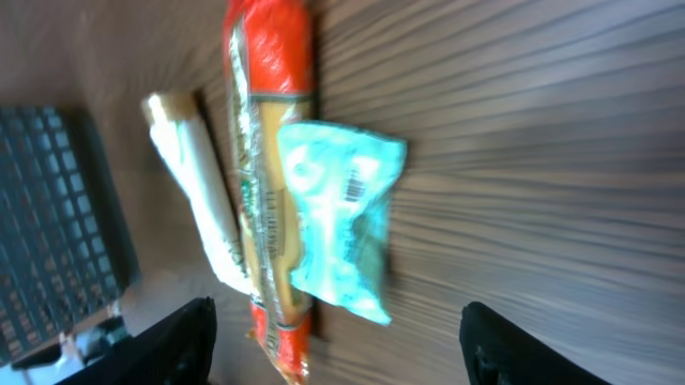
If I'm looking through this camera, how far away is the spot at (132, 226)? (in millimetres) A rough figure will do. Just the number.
595
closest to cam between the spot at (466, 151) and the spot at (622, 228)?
spot at (622, 228)
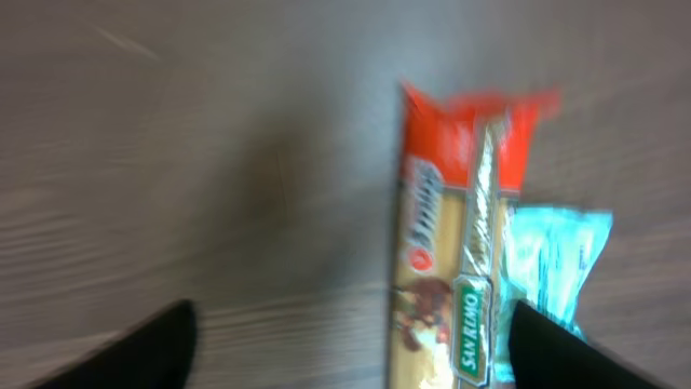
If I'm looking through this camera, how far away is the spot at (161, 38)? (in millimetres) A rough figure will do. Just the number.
220
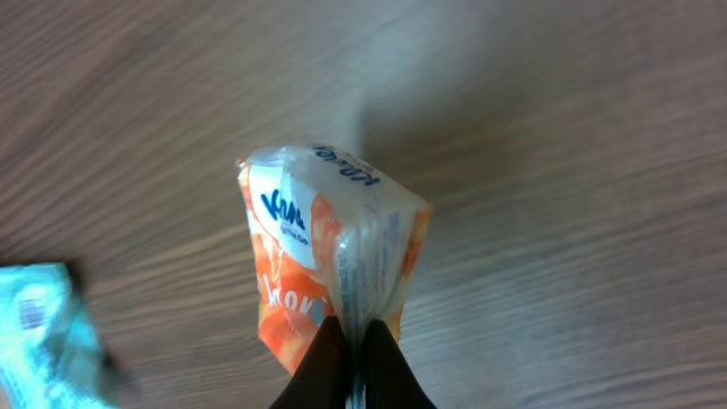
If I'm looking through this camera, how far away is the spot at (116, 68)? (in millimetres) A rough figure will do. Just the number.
208
